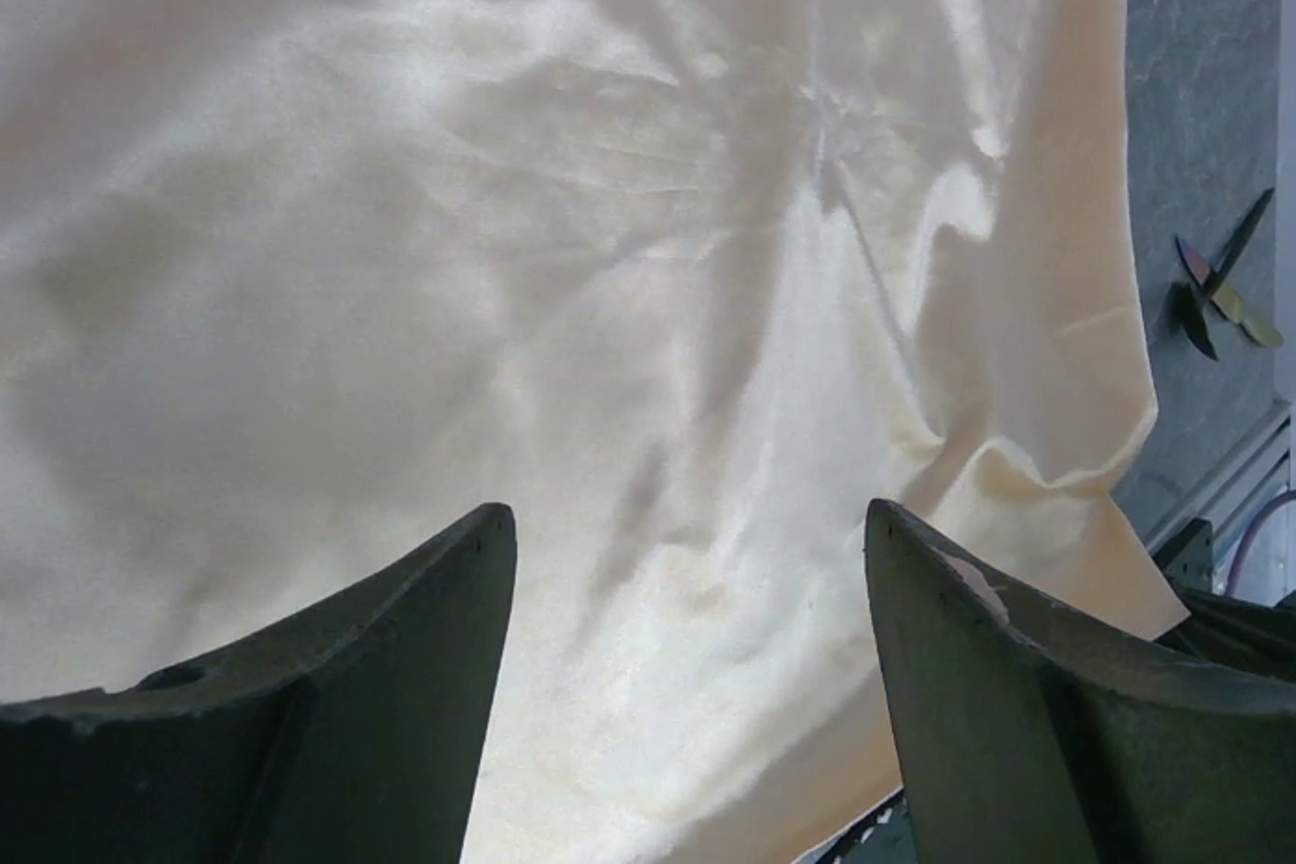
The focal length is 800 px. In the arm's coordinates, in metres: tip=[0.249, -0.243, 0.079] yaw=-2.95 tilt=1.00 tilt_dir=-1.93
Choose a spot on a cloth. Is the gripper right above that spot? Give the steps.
Cloth: pixel (636, 253)
Spot straight below the gripper: (509, 478)
Error right in the image ≈ 0.039 m
Error up in the image ≈ 0.059 m
Image right, in the arm's axes = (cos(yaw), sin(yaw)) = (cos(-2.95), sin(-2.95)) = (-0.982, -0.190)
Image up, in the arm's axes = (-sin(yaw), cos(yaw)) = (0.190, -0.982)
Move = error right × image right + error up × image up = 0.039 × (-0.982, -0.190) + 0.059 × (0.190, -0.982) = (-0.027, -0.065) m
New position = tip + move = (0.249, -0.243) + (-0.027, -0.065) = (0.222, -0.308) m
Distance to move = √((-0.027)² + (-0.065)²) = 0.070 m
Lined up (within 0.02 m)? 0.070 ≥ 0.02, so no
